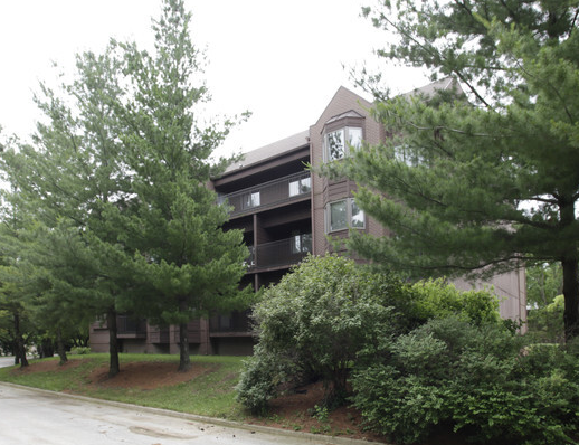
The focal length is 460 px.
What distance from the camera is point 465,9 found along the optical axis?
954 cm

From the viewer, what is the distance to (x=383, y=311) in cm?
936

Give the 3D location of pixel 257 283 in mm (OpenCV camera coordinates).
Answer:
(-1626, 3147, 23689)

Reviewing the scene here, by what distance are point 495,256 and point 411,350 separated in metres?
2.34

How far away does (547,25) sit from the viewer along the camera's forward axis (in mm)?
8884

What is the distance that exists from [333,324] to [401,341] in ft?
4.56

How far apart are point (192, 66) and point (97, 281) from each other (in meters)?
8.89

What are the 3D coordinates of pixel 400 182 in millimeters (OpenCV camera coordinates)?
(2009, -714, 8203)

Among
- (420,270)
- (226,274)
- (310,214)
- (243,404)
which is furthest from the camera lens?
(310,214)

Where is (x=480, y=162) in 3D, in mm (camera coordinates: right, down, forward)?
(3355, -1051, 7943)

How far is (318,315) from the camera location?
9363mm

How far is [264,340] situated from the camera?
417 inches

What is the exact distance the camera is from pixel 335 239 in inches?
403

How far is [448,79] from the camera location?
10875mm

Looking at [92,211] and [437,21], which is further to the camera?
[92,211]

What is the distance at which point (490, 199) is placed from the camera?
764cm

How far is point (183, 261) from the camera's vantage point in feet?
54.9

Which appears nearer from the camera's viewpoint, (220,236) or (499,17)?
(499,17)

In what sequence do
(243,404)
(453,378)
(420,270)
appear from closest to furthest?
(453,378) < (420,270) < (243,404)

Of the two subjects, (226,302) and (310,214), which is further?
(310,214)

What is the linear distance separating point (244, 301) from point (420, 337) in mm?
9272

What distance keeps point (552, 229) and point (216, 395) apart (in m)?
10.1

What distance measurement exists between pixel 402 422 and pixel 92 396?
12792 millimetres
